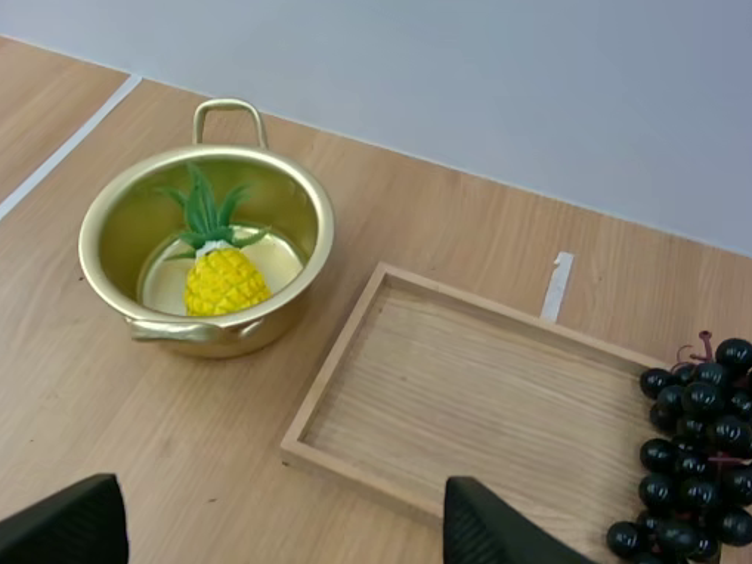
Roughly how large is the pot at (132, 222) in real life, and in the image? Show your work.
Real size ≈ 15.8 cm
Edge pixels: (142, 162), (285, 329)
Apparent size = √((285 − 142)² + (329 − 162)²) = 220 px
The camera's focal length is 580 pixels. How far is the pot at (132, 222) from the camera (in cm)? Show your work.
Depth = focal length × real size / apparent size = 580 × 15.8 / 220 = 41.7 cm
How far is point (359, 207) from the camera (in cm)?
48.8
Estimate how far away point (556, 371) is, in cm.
39.6
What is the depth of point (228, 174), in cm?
42.9
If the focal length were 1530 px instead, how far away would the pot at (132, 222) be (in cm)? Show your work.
Depth = focal length × real size / apparent size = 1530 × 15.8 / 220 = 109.9 cm
